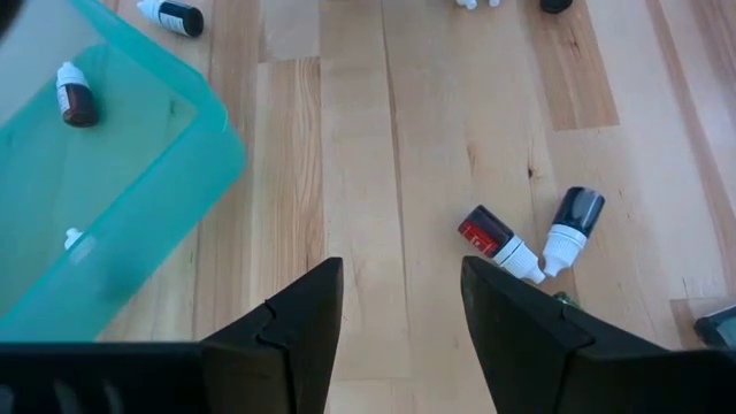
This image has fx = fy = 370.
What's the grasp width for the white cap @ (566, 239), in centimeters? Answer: Something like 1.5 cm.
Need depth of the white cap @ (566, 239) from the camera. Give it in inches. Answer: Close to 7.3 in.
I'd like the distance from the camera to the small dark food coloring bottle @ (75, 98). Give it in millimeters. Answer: That's 241 mm.
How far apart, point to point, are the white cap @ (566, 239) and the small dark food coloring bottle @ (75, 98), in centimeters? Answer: About 31.0 cm.
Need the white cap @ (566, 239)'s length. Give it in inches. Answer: I'd put the white cap @ (566, 239) at 1.0 in.
